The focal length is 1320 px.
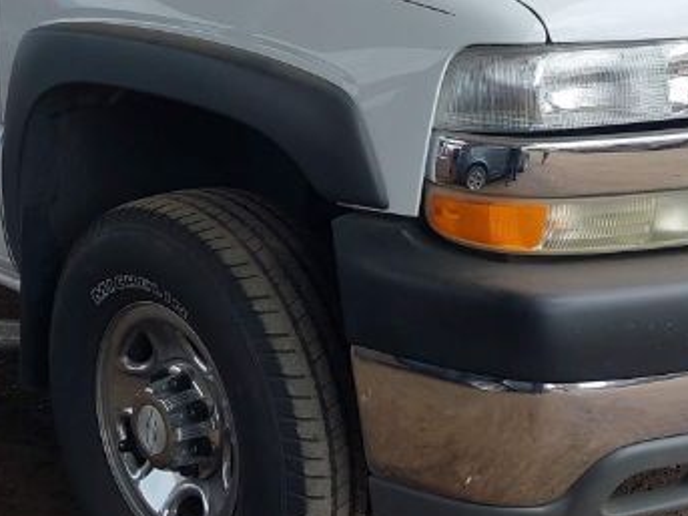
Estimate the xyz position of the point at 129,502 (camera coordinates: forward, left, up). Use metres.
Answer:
(2.71, 0.44, -0.50)

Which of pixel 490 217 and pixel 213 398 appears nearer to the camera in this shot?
pixel 490 217

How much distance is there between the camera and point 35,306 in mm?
2876

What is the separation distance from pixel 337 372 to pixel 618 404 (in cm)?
50

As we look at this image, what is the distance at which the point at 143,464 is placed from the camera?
2.71 meters

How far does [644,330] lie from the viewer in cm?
198

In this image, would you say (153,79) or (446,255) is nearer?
(446,255)

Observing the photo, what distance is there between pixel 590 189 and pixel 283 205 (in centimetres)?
77

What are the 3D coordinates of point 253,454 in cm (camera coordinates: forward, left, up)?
(231, 16, -34)

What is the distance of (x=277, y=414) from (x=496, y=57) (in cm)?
71

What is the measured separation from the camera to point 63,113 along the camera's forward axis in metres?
2.75

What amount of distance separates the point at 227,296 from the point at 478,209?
512mm

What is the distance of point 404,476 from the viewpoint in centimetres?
214

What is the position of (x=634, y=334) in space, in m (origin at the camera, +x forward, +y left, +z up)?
(1.97, -0.43, -0.11)

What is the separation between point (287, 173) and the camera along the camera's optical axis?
260 centimetres

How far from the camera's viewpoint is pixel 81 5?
2.59 meters

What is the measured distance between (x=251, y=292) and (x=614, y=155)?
26.1 inches

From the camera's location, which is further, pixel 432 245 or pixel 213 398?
pixel 213 398

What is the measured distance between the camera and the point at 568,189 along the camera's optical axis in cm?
197

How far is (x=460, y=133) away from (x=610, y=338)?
14.7 inches

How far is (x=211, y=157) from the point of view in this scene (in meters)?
2.75
